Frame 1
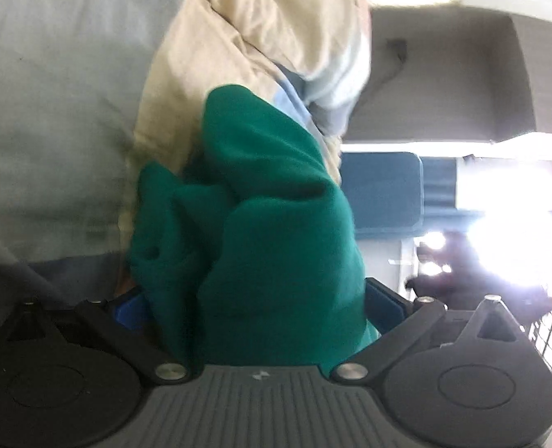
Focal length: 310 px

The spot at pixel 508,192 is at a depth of 1.800 m.
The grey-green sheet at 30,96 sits 0.076 m from the camera.
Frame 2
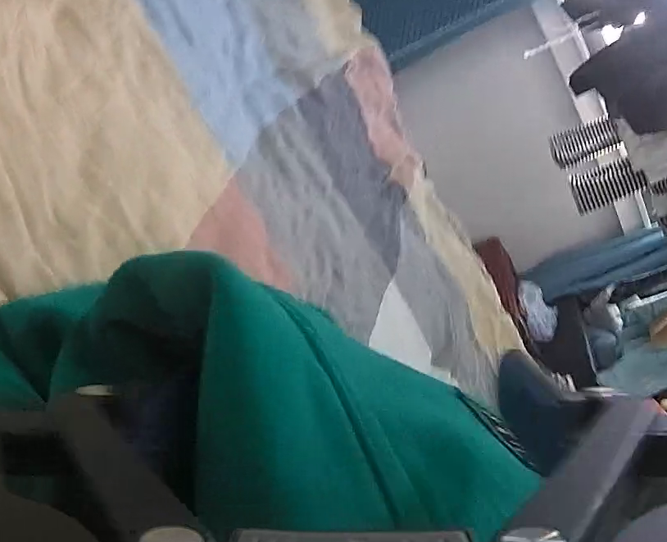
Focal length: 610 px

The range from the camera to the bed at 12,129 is 0.228 m.
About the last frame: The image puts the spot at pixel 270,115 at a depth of 0.483 m.
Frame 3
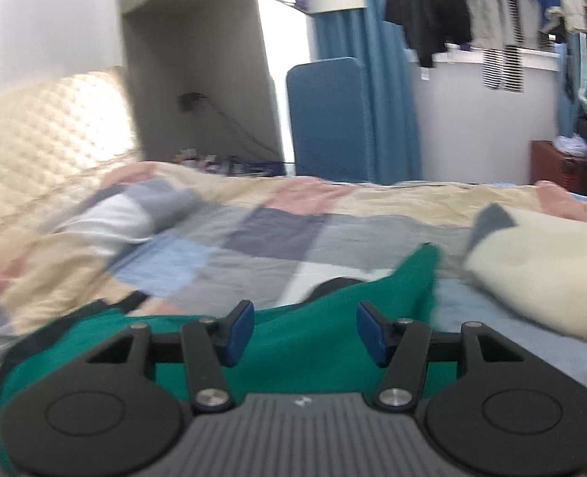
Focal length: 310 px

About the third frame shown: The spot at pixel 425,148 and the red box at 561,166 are 0.986 m apart.
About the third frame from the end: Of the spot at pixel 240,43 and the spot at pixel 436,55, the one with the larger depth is the spot at pixel 436,55.
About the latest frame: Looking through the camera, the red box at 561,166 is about 1.291 m away.
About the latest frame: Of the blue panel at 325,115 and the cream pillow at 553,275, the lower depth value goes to the cream pillow.
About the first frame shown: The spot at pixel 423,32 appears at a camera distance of 1.005 m.
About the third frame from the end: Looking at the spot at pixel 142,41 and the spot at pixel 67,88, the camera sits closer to the spot at pixel 67,88.
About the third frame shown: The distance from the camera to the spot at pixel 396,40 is 1.654 m.
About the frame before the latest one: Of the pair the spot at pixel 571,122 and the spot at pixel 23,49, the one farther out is the spot at pixel 571,122.
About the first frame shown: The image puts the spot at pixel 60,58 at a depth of 0.086 m.
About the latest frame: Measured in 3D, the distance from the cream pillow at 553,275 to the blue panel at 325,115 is 1.170 m.
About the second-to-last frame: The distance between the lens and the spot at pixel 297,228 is 0.467 m.
